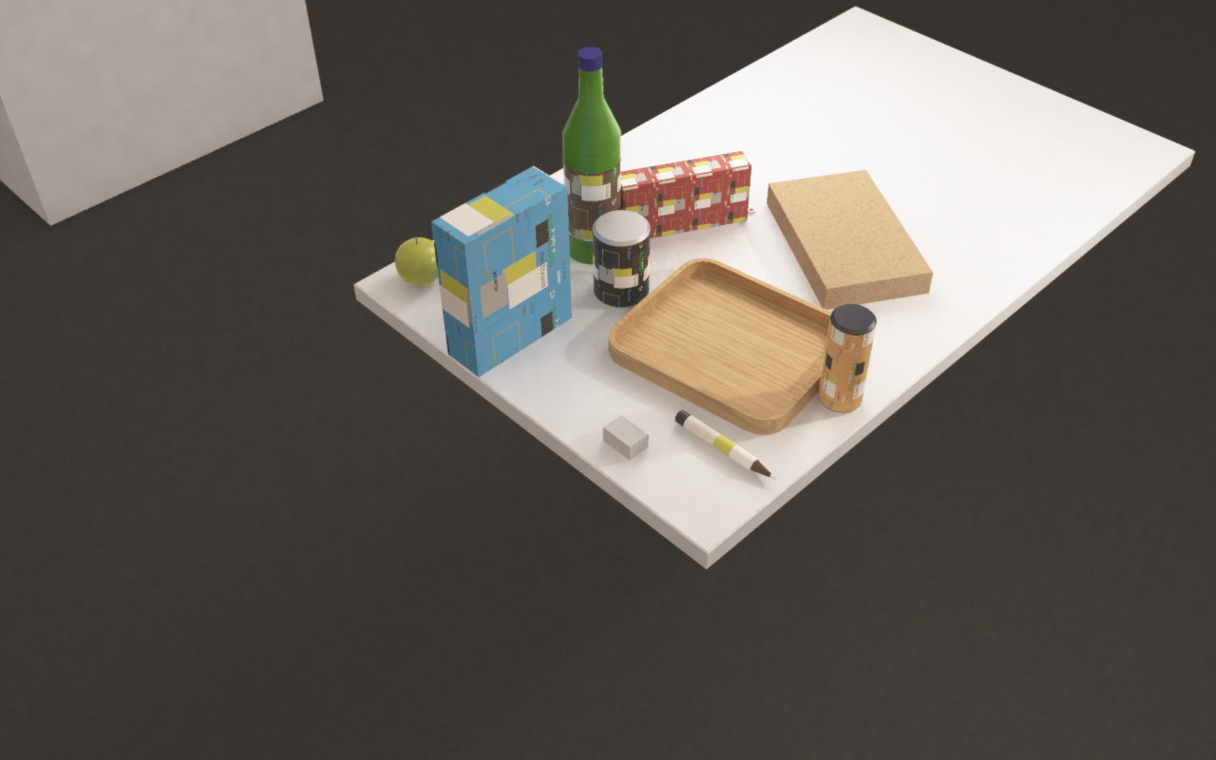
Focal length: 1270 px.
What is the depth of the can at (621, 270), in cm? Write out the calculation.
Real span ≈ 12.6 cm
Opposite edges: (621, 210), (621, 307)
Span in the image = 307 − 210 = 97 px
Distance from the camera = focal length × real span / span in the image = 1270 × 12.6 / 97 = 165.0 cm
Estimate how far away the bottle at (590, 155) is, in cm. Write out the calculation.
Real span ≈ 7.3 cm
Opposite edges: (563, 155), (620, 155)
Span in the image = 620 − 563 = 57 px
Distance from the camera = focal length × real span / span in the image = 1270 × 7.3 / 57 = 162.6 cm
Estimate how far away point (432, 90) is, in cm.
329.0
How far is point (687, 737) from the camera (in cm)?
194.3
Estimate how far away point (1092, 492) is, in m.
2.292
